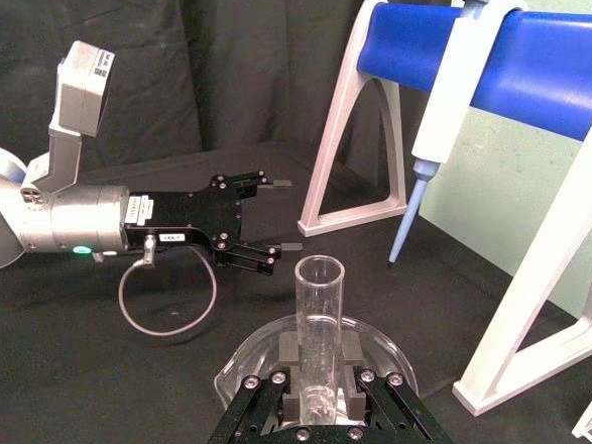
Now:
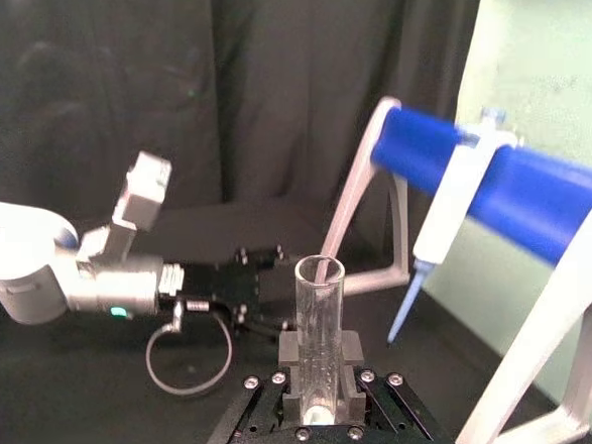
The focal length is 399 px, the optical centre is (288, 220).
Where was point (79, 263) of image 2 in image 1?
[24, 194]
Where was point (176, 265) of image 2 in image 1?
[145, 196]
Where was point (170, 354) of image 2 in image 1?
[150, 300]
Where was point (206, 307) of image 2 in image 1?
[181, 238]
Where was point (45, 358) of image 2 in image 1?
[12, 314]
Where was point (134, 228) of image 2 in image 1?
[78, 134]
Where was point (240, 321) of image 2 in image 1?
[221, 248]
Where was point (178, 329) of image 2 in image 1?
[150, 263]
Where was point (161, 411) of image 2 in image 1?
[142, 357]
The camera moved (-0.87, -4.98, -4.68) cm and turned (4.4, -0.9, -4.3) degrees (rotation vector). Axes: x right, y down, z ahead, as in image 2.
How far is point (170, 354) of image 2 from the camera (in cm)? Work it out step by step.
Same point in image 1: (150, 300)
Lens distortion: small
Without the rotation = (150, 300) rotated by (-4.4, 0.9, 4.3) degrees = (148, 321)
Parallax in y = 321 - 354 = -33 px
Pixels from centre = 321 - 220 = 101 px
Depth = (focal length · move down - pixels from centre · move ahead) / parallax = (399 · (-4.98) - 101 · (-4.68)) / (-33) = (-1987.02 - (-472.68)) / (-33) = -1514.34 / (-33) = 45.9 cm
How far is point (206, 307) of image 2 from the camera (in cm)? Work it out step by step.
Same point in image 1: (181, 238)
Lens distortion: small
Without the rotation = (181, 238) rotated by (-4.4, 0.9, 4.3) degrees = (185, 261)
Parallax in y = 261 - 307 = -46 px
Pixels from centre = 261 - 220 = 41 px
Depth = (focal length · move down - pixels from centre · move ahead) / parallax = (399 · (-4.98) - 41 · (-4.68)) / (-46) = (-1987.02 - (-191.88)) / (-46) = -1795.14 / (-46) = 39.0 cm
